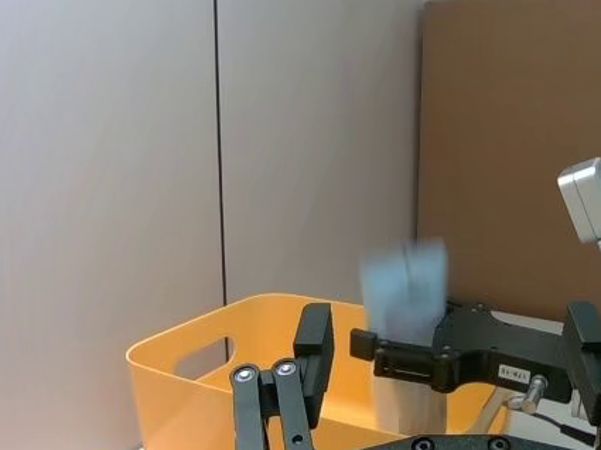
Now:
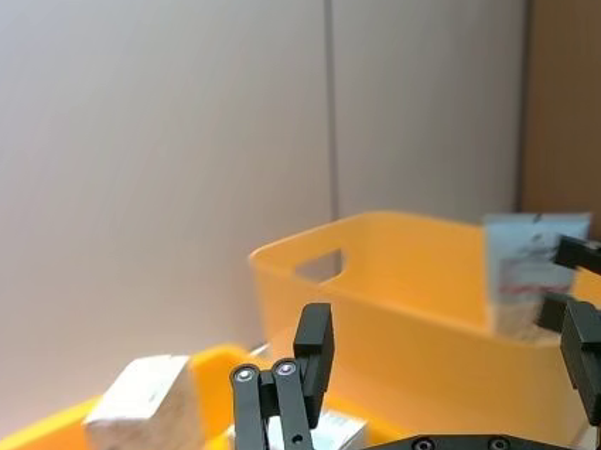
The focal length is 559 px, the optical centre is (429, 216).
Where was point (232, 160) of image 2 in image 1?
[107, 249]
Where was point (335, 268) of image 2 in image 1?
[220, 358]
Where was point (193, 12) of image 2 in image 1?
[66, 95]
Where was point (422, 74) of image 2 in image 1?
[314, 151]
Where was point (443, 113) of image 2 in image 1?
[336, 189]
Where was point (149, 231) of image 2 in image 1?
[2, 334]
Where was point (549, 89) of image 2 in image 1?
[439, 163]
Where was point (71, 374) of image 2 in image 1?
out of view
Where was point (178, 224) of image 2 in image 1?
[40, 322]
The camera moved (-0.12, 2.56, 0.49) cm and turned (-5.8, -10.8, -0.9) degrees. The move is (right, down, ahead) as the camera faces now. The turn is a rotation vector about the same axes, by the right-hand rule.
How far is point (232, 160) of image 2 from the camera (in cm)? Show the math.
In image 1: (107, 249)
Lens distortion: small
Without the rotation = (107, 249) rotated by (5.8, 10.8, 0.9) degrees = (235, 188)
Shift in y = 188 − 160 = 28 px
Pixels from centre = 188 − 216 = -28 px
Depth = (focal length × move down − pixels from centre × move ahead) / shift = (559 × 2.56 − (-28) × 0.49) / 28 = (1431.04 − (-13.72)) / 28 = 1444.76 / 28 = 51.6 cm
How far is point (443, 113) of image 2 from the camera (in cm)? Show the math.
In image 1: (336, 189)
Lens distortion: small
Without the rotation = (336, 189) rotated by (5.8, 10.8, 0.9) degrees = (443, 132)
Shift in y = 132 − 113 = 19 px
Pixels from centre = 132 − 216 = -84 px
Depth = (focal length × move down − pixels from centre × move ahead) / shift = (559 × 2.56 − (-84) × 0.49) / 19 = (1431.04 − (-41.16)) / 19 = 1472.2 / 19 = 77.5 cm
